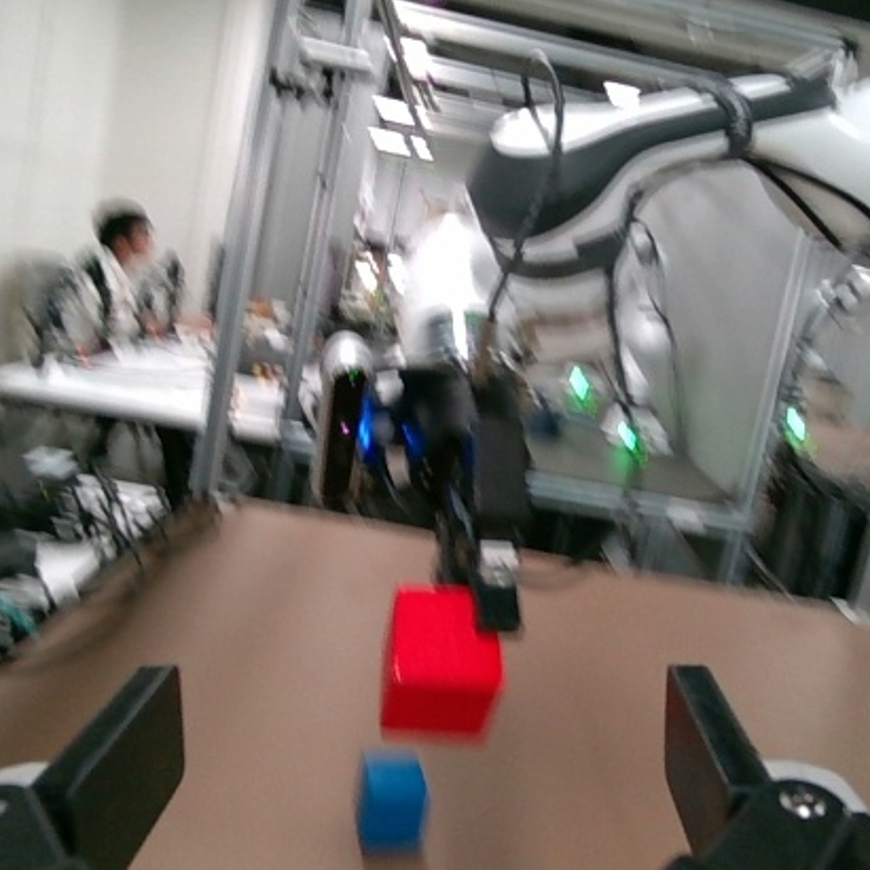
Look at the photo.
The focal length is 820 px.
the red block at <441, 667> range from camera = 447 millimetres
